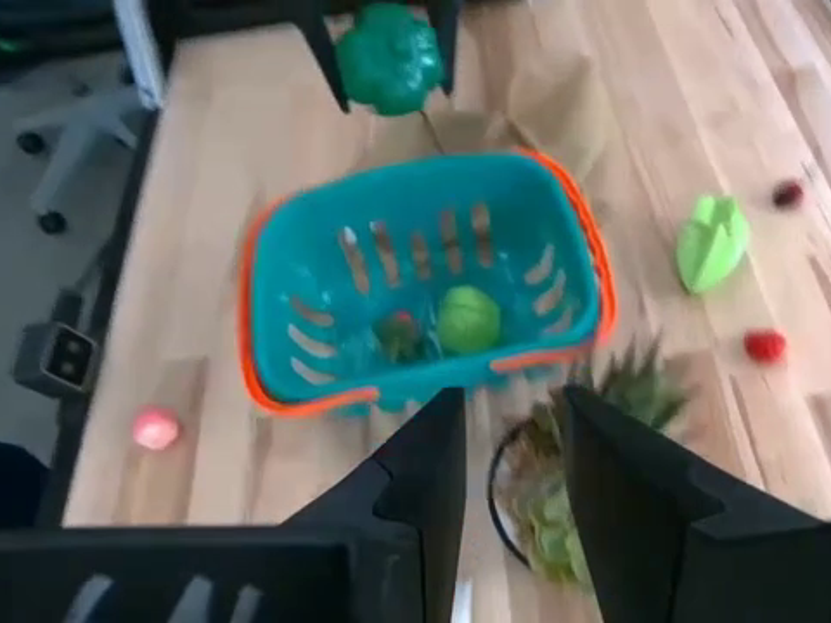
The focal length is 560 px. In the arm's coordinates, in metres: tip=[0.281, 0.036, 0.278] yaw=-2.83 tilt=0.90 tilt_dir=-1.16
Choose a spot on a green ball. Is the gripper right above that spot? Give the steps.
Green ball: at (468, 321)
Spot straight below the gripper: (534, 557)
Gap right in the picture ≈ -0.038 m
Gap up in the picture ≈ 0.157 m
Picture right, in the arm's axes = (cos(yaw), sin(yaw)) = (cos(-2.83), sin(-2.83)) = (-0.952, -0.307)
Picture up, in the arm's axes = (-sin(yaw), cos(yaw)) = (0.307, -0.952)
Move = gap right * picture right + gap up * picture up = -0.038 * (-0.952, -0.307) + 0.157 * (0.307, -0.952) = (0.084, -0.138) m
New position = tip + move = (0.281, 0.036) + (0.084, -0.138) = (0.365, -0.102) m
Length of the move = sqrt(0.084^2 + (-0.138)^2) = 0.162 m
Lined up (within 0.02 m)? 0.162 >= 0.02, so no
